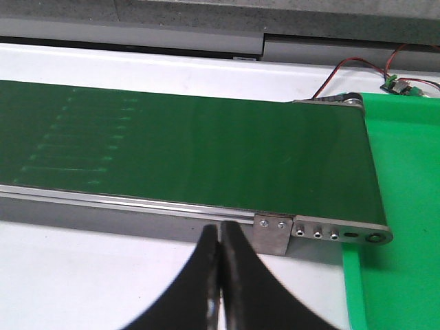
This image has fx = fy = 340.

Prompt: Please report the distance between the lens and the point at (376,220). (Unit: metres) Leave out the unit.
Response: 0.281

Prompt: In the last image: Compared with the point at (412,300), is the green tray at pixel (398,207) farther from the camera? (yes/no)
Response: Yes

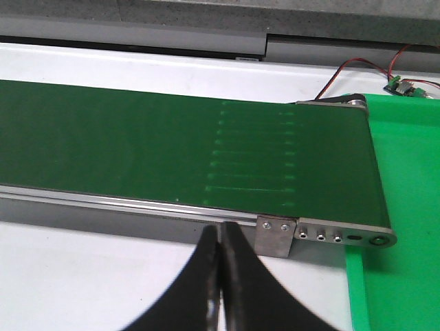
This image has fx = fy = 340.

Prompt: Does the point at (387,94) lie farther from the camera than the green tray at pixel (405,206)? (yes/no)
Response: Yes

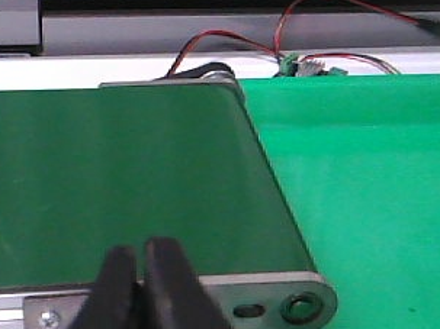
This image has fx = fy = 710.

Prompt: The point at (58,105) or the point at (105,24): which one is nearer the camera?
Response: point at (58,105)

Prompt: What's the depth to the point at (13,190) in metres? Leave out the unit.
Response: 0.300

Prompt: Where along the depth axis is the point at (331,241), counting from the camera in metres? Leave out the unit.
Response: 0.394

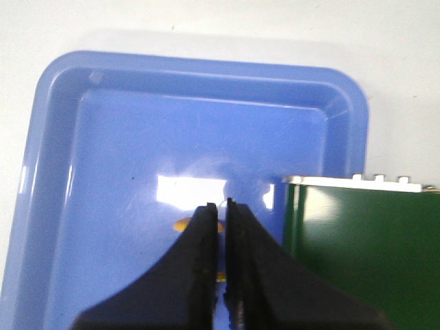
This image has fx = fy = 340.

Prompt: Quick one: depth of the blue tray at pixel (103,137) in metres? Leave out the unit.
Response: 0.286

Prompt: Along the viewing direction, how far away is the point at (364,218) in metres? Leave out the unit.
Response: 0.205

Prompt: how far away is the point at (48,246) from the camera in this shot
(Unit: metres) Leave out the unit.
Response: 0.272

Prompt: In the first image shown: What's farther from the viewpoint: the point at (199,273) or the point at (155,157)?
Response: point at (155,157)

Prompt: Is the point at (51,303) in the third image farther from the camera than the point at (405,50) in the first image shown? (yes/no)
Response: No

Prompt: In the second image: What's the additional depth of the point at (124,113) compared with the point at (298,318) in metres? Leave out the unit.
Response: 0.307

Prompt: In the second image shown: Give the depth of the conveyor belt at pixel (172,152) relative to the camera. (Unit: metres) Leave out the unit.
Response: 0.334

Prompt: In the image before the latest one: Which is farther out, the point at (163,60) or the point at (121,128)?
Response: point at (163,60)

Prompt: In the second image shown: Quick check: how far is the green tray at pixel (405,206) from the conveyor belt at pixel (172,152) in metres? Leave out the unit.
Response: 0.255

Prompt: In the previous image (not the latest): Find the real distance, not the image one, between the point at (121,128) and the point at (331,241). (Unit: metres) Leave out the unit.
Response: 0.130

